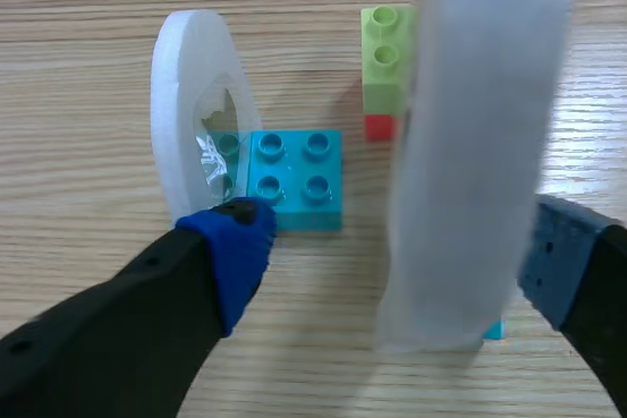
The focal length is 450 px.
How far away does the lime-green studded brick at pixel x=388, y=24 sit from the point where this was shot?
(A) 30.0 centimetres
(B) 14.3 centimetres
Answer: (B)
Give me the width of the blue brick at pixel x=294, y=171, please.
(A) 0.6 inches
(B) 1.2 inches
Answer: (B)
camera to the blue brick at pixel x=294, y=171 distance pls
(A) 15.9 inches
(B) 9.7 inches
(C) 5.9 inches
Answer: (C)
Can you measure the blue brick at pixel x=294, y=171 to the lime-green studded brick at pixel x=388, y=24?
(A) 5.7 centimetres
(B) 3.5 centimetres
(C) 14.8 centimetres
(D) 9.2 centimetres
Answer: (A)
